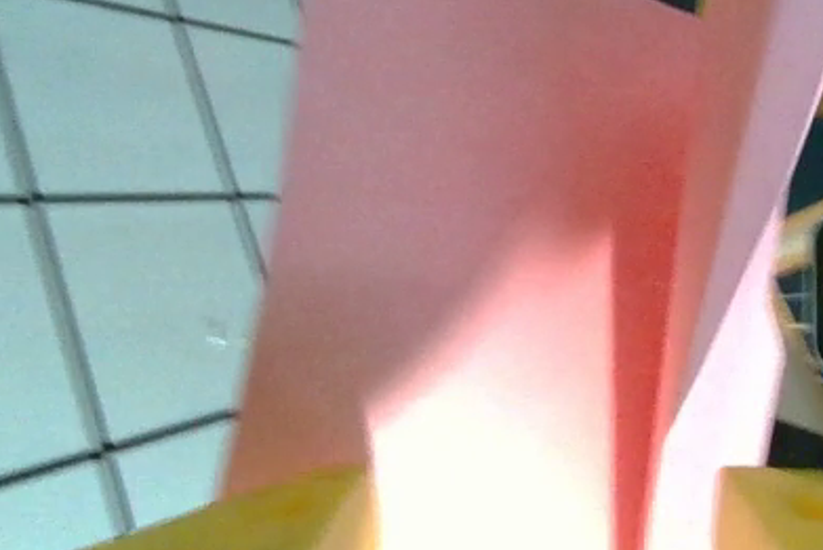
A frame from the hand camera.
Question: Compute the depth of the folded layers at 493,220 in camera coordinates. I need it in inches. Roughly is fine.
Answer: 4 inches.

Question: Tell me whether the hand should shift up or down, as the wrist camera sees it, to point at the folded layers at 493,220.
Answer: Up.

